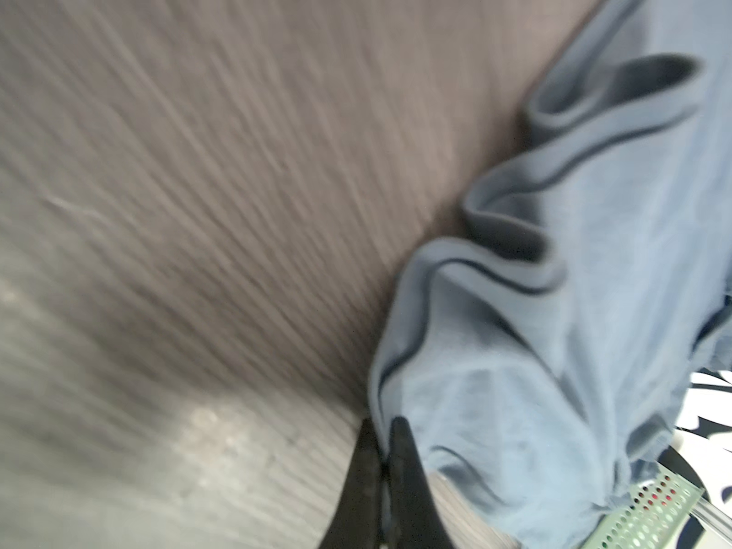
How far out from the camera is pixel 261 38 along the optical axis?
0.171ft

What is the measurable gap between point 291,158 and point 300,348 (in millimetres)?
45

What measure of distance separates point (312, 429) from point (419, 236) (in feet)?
0.208

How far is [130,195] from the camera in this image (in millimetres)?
53

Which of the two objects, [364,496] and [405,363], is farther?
[405,363]

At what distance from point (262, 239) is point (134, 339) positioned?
3.0 cm

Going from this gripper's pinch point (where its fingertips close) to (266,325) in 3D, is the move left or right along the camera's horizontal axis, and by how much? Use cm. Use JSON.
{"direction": "left", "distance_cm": 2.8}

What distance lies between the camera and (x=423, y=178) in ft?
0.261

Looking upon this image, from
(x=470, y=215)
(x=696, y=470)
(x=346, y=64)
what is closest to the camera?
(x=346, y=64)

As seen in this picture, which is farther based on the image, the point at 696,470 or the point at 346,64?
the point at 696,470

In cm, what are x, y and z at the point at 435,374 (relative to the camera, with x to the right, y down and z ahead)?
(2.2, 2.9, 9.6)

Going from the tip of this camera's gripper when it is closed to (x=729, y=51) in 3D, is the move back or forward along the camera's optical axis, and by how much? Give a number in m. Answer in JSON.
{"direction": "forward", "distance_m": 0.022}

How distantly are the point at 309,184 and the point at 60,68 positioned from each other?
0.127 ft

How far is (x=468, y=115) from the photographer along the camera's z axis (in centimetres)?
7.8

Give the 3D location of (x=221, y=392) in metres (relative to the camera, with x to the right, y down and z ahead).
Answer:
(-0.034, 0.026, 0.076)

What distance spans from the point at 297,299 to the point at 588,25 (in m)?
0.106

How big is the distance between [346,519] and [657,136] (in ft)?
0.391

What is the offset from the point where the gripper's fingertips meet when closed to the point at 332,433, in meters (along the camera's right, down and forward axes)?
(-0.014, 0.000, 0.006)

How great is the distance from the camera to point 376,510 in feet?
0.207

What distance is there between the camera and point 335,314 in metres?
0.083

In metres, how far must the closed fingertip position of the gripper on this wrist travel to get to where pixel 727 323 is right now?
0.537

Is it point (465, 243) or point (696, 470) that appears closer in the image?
point (465, 243)

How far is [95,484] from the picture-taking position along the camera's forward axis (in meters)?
0.070

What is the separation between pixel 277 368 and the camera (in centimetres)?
8.1

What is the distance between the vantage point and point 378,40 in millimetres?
61

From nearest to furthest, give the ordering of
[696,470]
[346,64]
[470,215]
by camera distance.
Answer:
[346,64] → [470,215] → [696,470]

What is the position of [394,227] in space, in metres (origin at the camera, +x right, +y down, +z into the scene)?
(0.008, -0.012, 0.081)
